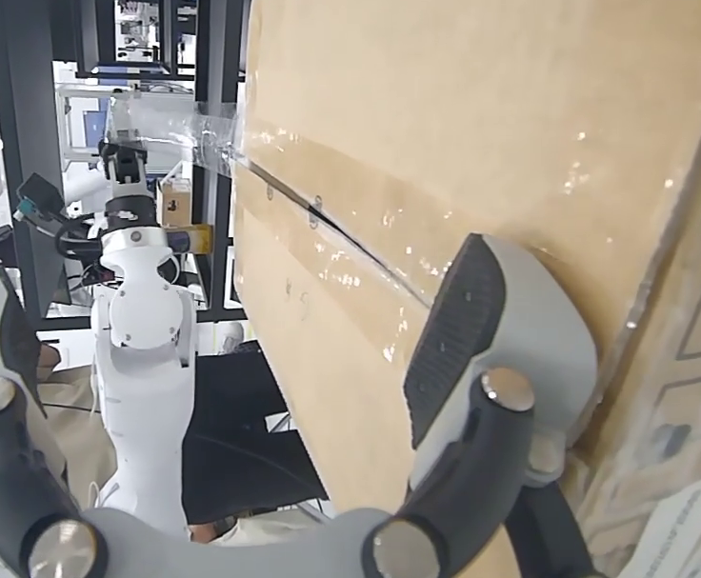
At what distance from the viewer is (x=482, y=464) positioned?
0.249ft

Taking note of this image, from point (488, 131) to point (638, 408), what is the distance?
0.217 ft

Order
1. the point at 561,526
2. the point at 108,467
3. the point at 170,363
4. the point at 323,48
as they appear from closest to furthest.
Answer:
1. the point at 561,526
2. the point at 323,48
3. the point at 170,363
4. the point at 108,467

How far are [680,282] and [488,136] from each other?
0.172ft

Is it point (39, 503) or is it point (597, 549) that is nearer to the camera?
point (39, 503)

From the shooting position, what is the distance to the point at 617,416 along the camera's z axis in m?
0.10

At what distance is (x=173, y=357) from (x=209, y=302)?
432mm

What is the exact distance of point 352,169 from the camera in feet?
0.60

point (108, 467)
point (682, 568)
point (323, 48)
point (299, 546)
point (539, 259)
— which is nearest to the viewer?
point (299, 546)

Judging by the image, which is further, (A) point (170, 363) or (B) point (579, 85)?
(A) point (170, 363)

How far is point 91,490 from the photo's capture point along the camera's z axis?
75.4 cm

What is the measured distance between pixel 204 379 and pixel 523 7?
0.91 m

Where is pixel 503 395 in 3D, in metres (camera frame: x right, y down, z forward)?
(0.024, 0.017, 0.082)

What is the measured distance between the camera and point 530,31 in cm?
10.1

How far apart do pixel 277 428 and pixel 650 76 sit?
98.3cm

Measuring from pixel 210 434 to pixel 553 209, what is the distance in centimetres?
89.3

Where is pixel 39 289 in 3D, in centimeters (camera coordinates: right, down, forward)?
(-51.9, 1.3, 70.4)

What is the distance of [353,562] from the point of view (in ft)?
0.20

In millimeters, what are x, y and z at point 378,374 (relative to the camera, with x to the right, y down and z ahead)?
(10, 33, 184)

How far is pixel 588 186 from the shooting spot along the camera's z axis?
0.10m

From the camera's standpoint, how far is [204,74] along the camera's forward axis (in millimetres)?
899

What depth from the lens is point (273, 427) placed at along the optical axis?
992 mm

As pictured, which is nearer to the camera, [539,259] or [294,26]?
[539,259]
